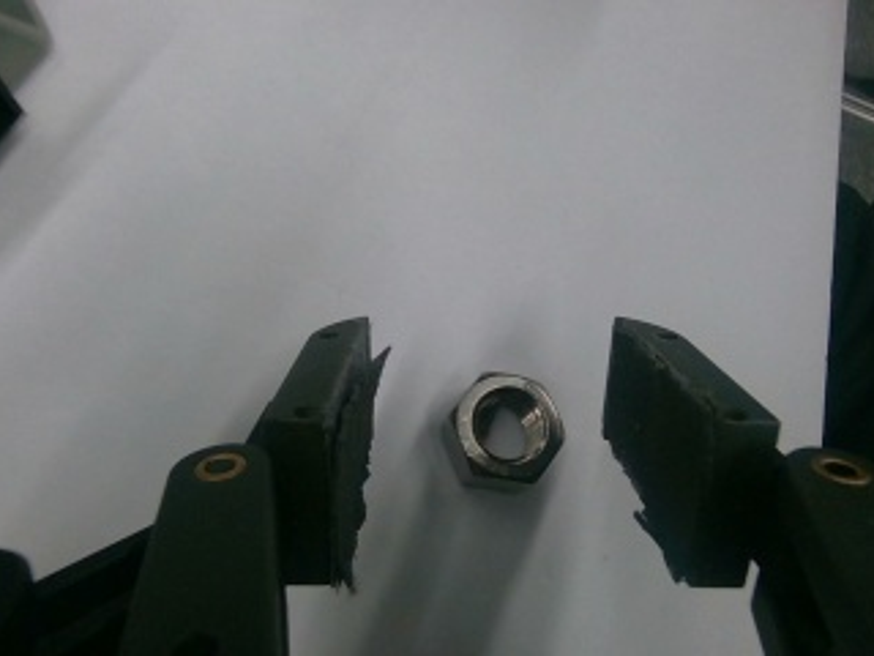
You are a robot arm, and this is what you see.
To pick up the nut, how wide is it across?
Just about 2.0 cm.
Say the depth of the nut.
11.7 cm.
